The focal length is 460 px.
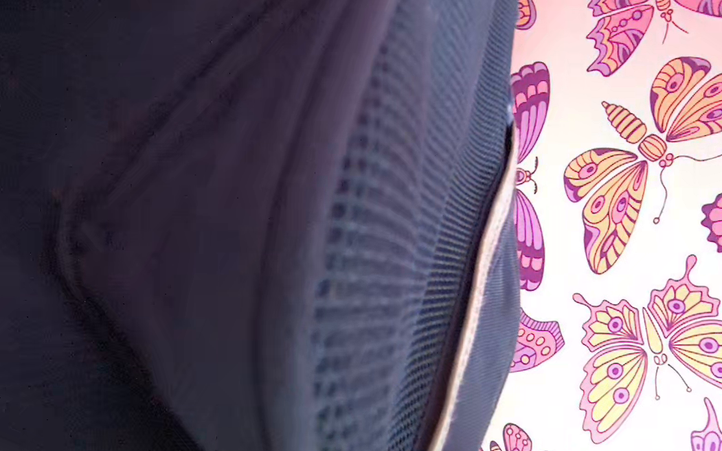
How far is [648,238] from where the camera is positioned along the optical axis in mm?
653

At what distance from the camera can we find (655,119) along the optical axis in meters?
0.671

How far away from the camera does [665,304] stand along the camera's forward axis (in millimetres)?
634

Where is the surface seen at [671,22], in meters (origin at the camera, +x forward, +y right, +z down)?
(0.681, 0.436, -0.265)

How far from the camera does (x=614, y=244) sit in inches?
26.31

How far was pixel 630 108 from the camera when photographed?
68.5cm

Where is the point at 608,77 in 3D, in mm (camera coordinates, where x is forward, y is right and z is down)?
(702, 362, -201)

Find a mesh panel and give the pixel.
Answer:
[375, 299]

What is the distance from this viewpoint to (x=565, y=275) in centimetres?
68.7

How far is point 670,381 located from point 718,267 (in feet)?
0.508

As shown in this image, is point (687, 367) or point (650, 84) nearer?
point (687, 367)

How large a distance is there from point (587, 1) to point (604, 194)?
0.277 m

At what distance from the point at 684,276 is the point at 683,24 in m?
0.330

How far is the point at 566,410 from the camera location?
662 millimetres

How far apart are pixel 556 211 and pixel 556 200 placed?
17 millimetres

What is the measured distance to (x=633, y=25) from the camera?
69.8 cm
